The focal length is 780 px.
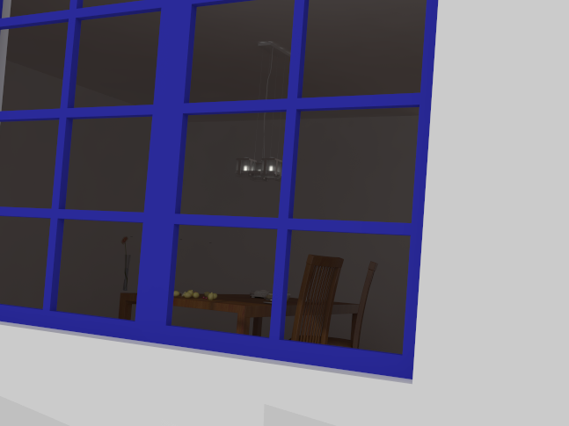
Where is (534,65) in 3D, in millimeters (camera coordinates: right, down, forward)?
(571, -338, 1821)

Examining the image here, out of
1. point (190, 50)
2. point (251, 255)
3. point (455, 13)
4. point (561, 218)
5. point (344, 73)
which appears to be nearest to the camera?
point (561, 218)

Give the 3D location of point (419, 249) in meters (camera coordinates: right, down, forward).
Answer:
(0.34, 0.09, 1.99)

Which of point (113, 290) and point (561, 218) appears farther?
point (113, 290)

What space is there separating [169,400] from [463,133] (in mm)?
1082

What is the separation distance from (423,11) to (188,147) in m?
4.44

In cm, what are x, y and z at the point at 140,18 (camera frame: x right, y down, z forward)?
(-93, -125, 502)

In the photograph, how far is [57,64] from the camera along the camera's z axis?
638 cm

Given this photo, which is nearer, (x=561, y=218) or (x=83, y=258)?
(x=561, y=218)

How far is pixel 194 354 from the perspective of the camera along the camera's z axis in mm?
2161

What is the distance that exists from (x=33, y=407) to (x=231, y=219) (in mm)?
888

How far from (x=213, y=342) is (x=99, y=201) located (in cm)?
543

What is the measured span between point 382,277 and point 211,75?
98.9 inches

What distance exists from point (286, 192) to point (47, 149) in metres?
5.08

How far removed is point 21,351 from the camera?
2.46 meters

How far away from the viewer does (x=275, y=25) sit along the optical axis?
16.4 feet

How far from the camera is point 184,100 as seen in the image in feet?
7.76

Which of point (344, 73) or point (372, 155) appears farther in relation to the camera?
point (372, 155)

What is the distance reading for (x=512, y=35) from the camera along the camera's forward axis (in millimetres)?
1851

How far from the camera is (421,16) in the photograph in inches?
182

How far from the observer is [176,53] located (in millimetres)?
2395

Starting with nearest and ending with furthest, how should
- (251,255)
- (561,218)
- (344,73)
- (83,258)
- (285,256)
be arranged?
1. (561,218)
2. (285,256)
3. (344,73)
4. (83,258)
5. (251,255)

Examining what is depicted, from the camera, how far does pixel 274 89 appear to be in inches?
265
